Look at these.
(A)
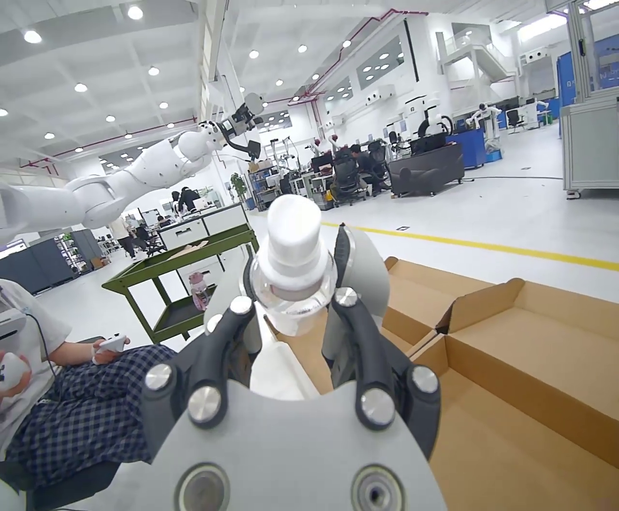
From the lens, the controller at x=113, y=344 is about 2.1 feet away.
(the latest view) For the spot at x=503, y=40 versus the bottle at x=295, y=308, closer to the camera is the bottle at x=295, y=308.
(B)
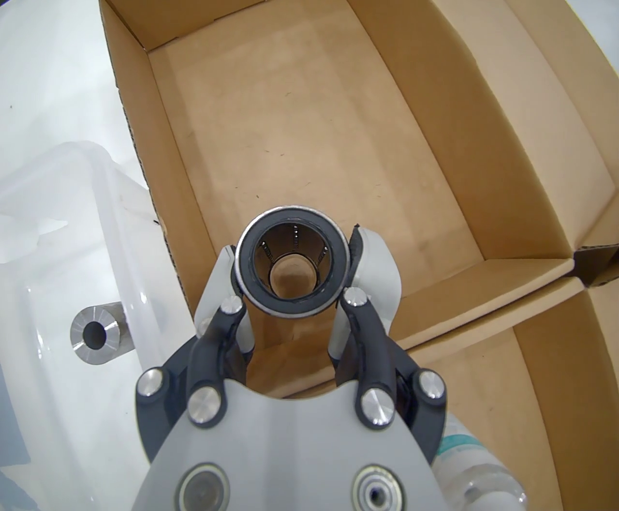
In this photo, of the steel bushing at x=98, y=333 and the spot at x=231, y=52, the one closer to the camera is the steel bushing at x=98, y=333.
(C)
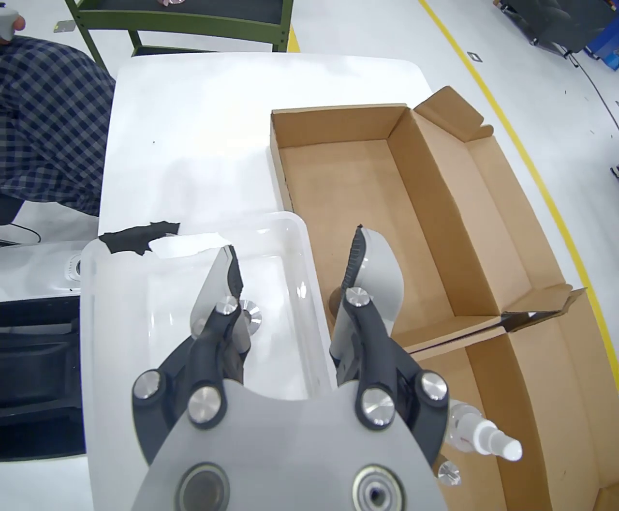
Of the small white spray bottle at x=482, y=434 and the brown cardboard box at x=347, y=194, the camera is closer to the small white spray bottle.
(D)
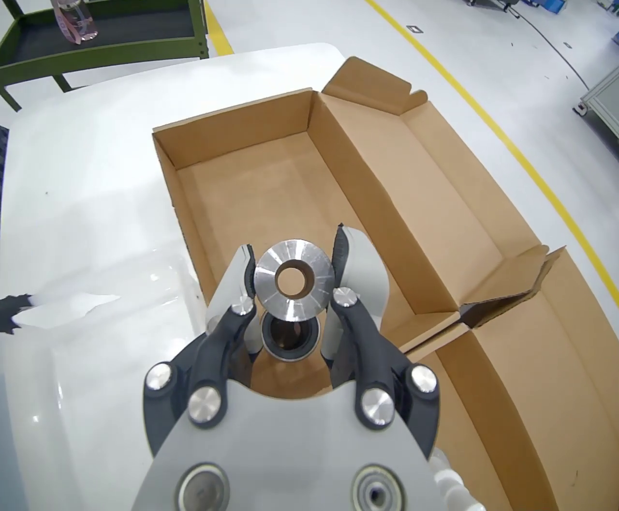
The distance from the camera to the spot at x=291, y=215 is 1.0 feet.
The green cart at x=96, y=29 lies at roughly 2.3 feet from the camera.
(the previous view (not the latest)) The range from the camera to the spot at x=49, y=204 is 2.7 feet.
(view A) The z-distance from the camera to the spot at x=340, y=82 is 20.1 feet.
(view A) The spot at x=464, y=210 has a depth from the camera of 8.1 feet.
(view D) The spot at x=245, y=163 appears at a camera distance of 1.1 feet.
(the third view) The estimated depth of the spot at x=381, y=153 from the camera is 1.3 feet.
